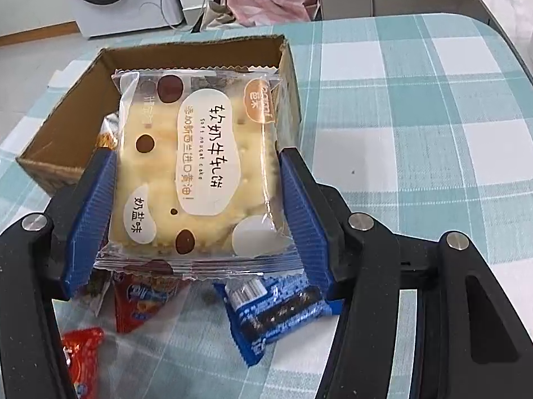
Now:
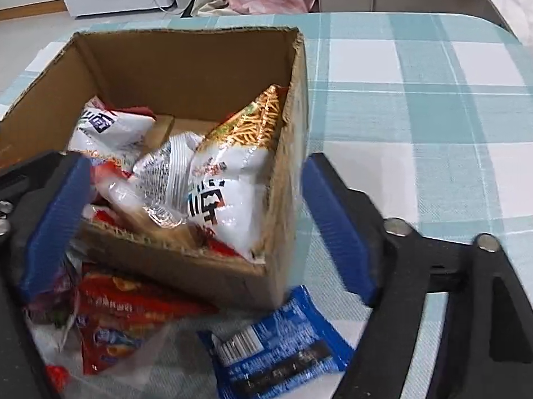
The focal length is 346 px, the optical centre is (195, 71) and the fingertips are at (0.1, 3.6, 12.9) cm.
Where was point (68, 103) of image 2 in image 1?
[95, 113]
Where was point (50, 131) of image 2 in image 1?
[79, 140]
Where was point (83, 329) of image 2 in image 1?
[118, 285]
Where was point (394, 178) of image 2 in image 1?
[376, 156]
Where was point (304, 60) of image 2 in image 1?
[290, 62]
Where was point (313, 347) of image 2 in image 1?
[308, 290]
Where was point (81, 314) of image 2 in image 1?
[117, 273]
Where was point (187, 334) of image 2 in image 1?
[205, 285]
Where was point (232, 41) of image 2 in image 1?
[230, 49]
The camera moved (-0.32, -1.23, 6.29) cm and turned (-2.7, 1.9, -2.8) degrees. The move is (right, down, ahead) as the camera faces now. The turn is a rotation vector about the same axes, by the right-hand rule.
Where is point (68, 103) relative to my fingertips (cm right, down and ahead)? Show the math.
Same point in image 1: (95, 113)
Lens distortion: too large to triangulate
Depth by eye ~ 31.2 cm
Right of the camera ~ -12.1 cm
Down from the camera ~ 3.1 cm
From the fingertips = (right, down, depth) - fingertips = (-12.1, 3.1, 31.2) - (0.1, 3.6, 12.9) = (-12.2, -0.5, 18.3) cm
Between the fingers? no
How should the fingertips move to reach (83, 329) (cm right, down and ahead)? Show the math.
Same point in image 1: (118, 285)
Lens distortion: too large to triangulate
Depth by eye ~ 16.2 cm
Right of the camera ~ -7.0 cm
Down from the camera ~ 16.1 cm
From the fingertips = (right, down, depth) - fingertips = (-7.0, 16.1, 16.2) - (0.1, 3.6, 12.9) = (-7.1, 12.5, 3.3) cm
Between the fingers? no
